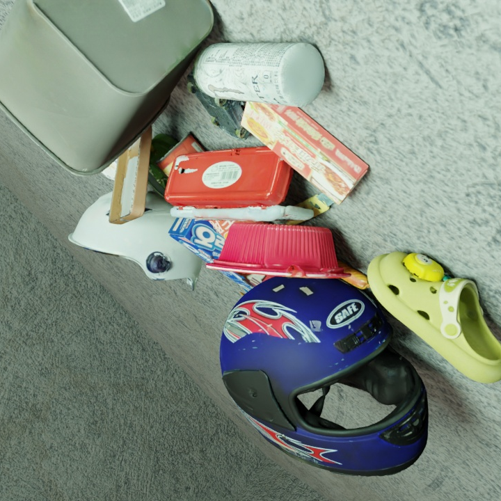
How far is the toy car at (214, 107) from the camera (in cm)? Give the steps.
Edge pixels: (187, 75), (247, 137)
Real span: about 10.4 cm
Span in pixels = sqrt((247 - 187)^2 + (137 - 75)^2) = 86 px
Focal length: about 640 px
Distance from the camera = focal length * real span / span in pixels = 640 * 10.4 / 86 = 77.4 cm
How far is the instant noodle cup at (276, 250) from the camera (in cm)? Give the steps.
Edge pixels: (206, 266), (346, 275)
Real span: about 18.6 cm
Span in pixels = sqrt((346 - 206)^2 + (275 - 266)^2) = 140 px
Distance from the camera = focal length * real span / span in pixels = 640 * 18.6 / 140 = 85.0 cm
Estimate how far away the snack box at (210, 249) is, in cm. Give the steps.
Edge pixels: (177, 218), (263, 281)
Real span: about 17.6 cm
Span in pixels = sqrt((263 - 177)^2 + (281 - 218)^2) = 107 px
Distance from the camera = focal length * real span / span in pixels = 640 * 17.6 / 107 = 105.3 cm
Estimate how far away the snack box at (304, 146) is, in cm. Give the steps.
Edge pixels: (246, 102), (352, 189)
Real span: about 15.5 cm
Span in pixels = sqrt((352 - 246)^2 + (189 - 102)^2) = 137 px
Distance from the camera = focal length * real span / span in pixels = 640 * 15.5 / 137 = 72.4 cm
